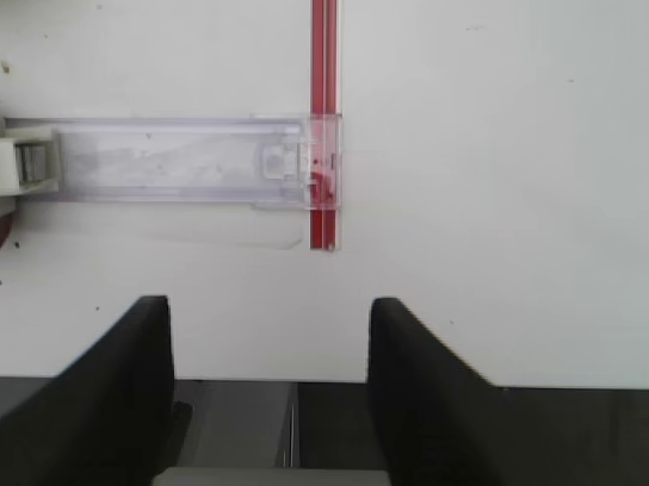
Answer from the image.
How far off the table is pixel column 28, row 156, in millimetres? approximately 31 mm
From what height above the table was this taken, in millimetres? approximately 239 mm
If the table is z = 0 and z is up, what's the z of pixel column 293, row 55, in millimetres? approximately 0 mm
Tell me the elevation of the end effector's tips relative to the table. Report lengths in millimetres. approximately 124 mm
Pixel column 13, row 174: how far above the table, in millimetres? approximately 44 mm
